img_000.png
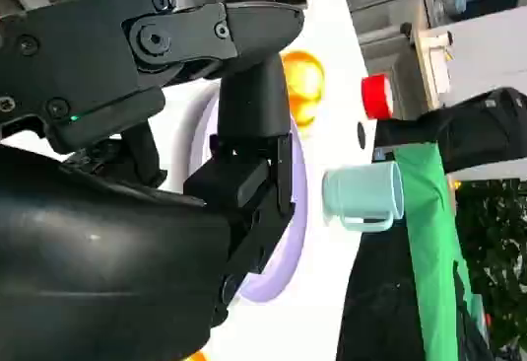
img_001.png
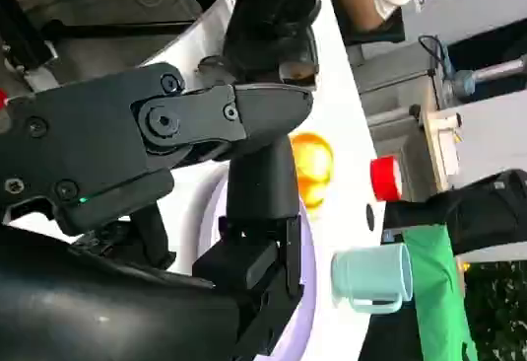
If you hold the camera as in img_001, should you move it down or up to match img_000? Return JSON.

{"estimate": "down"}

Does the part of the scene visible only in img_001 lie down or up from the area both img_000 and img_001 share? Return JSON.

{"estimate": "up"}

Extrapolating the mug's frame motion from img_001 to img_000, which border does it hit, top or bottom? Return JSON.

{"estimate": "top"}

